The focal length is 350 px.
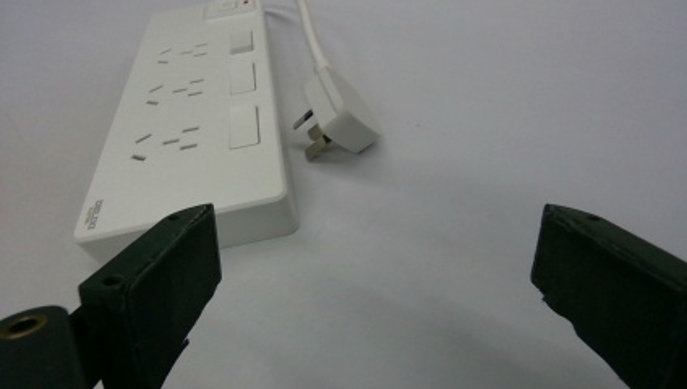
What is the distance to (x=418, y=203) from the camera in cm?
16.2

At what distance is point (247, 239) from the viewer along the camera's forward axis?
0.154 meters

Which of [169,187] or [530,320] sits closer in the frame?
[530,320]

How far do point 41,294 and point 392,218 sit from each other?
0.154 metres

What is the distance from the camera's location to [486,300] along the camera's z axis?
0.428ft

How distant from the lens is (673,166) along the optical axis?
163mm

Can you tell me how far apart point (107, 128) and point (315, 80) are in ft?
0.470

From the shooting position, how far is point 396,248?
148 mm

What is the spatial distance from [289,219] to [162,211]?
0.050 m

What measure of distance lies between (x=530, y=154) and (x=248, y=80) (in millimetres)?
154

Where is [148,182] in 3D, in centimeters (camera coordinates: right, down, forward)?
(-8.4, -0.5, 15.2)

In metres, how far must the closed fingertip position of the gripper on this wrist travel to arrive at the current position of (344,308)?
0.043

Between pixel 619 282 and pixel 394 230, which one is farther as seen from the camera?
pixel 394 230

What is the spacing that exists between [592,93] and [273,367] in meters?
0.220

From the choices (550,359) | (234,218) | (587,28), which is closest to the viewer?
(550,359)

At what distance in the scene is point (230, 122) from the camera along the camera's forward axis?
173 mm

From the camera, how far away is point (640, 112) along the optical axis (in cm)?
18.7

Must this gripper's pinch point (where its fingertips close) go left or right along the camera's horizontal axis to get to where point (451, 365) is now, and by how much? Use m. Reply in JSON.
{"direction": "right", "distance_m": 0.028}

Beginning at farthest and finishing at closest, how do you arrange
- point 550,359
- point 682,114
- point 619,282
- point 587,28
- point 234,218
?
1. point 587,28
2. point 682,114
3. point 234,218
4. point 550,359
5. point 619,282

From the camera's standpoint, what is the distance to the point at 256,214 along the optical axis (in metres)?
0.145

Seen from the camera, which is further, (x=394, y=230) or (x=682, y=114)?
(x=682, y=114)

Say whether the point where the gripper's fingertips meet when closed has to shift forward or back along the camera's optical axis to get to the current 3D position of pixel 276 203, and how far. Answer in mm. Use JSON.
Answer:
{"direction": "forward", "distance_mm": 30}

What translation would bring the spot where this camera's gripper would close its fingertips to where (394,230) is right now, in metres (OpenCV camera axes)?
(0.014, 0.010, 0.042)

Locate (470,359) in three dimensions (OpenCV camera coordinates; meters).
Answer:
(0.043, 0.056, 0.118)

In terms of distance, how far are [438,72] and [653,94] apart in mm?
119

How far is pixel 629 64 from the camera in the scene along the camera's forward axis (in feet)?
0.708

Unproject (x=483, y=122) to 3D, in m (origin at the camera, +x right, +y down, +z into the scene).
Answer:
(0.078, -0.040, 0.194)
